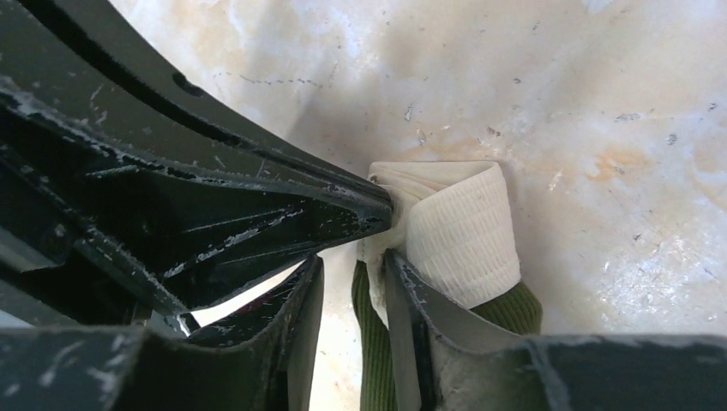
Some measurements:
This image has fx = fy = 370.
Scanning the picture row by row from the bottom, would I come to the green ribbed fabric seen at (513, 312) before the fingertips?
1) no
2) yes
2
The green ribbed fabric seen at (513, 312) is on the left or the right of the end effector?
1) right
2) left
1
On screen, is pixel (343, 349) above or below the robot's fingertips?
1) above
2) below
2
